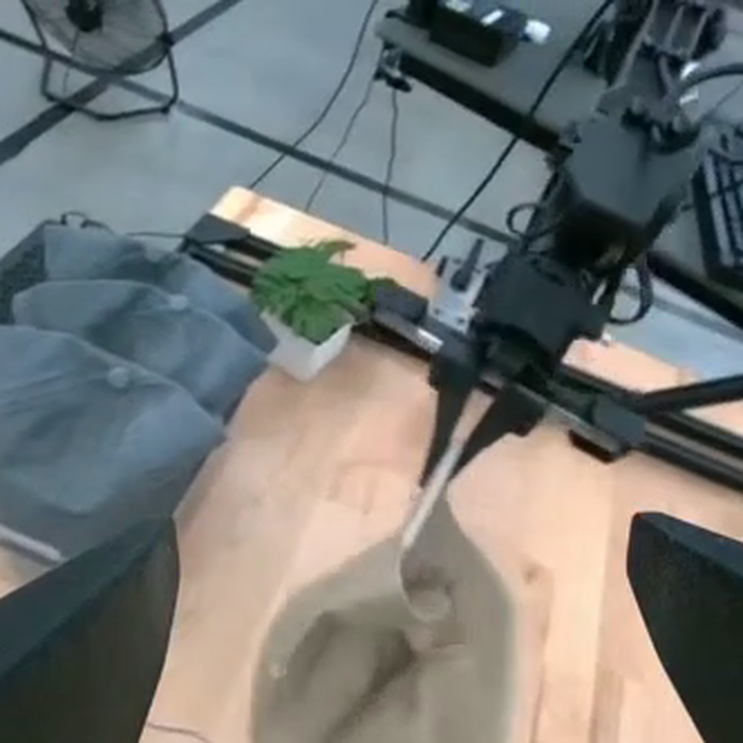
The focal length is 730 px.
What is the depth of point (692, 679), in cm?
9.0
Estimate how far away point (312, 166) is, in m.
2.667
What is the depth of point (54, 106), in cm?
255.4
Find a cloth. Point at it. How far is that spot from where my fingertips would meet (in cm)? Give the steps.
Where the fingertips would meet: at (395, 537), depth ≈ 11.0 cm
Cloth: at (135, 321), depth ≈ 55.3 cm
Ahead = object depth - fingertip depth = 55.3 - 11.0 = 44.3 cm
Right of the fingertips ≈ -15.7 cm
Down from the fingertips ≈ -8.8 cm
Distance = √(ahead² + right² + down²) = √(44.3² + (-15.7)² + (-8.8)²) = 47.8 cm
